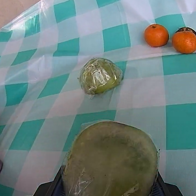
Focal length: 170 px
Q: How far away from the viewer does point <130, 117> sit?
a) 9.5 cm b) 18.2 cm c) 34.8 cm
A: b)
Q: Let me know the depth of point <28, 51>.
a) 67.2 cm b) 40.2 cm
A: b)
Q: Estimate the distance between the camera and point <5, 10>.
a) 73.1 cm b) 41.1 cm c) 23.1 cm d) 13.0 cm
A: a)
Q: How far into the scene is point <45, 89>, counting from the camera?
a) 32.4 cm b) 4.4 cm c) 16.7 cm d) 8.6 cm
A: a)
